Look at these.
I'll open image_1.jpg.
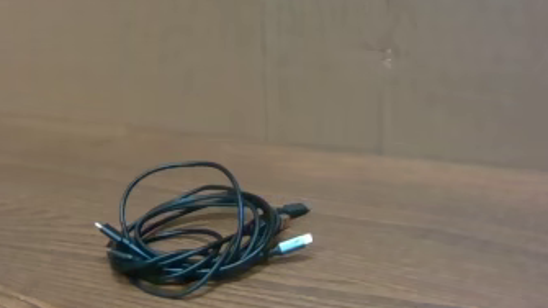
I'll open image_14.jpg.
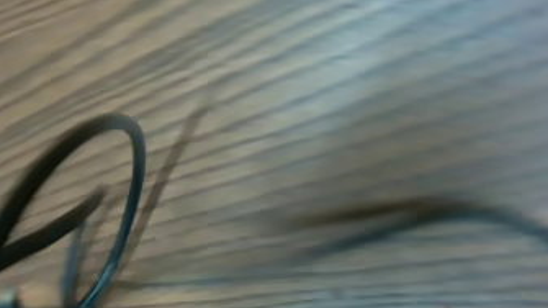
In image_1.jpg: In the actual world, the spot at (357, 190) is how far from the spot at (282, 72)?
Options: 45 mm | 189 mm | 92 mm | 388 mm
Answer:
189 mm
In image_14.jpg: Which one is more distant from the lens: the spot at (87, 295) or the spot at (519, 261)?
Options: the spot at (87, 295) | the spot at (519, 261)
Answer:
the spot at (87, 295)
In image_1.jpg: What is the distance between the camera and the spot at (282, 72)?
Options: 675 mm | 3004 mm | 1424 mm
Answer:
675 mm
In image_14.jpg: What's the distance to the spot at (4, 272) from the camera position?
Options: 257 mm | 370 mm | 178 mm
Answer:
257 mm
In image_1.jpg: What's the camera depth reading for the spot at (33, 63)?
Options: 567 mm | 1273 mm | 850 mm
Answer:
850 mm
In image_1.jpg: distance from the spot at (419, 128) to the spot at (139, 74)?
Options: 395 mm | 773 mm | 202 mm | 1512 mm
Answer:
395 mm
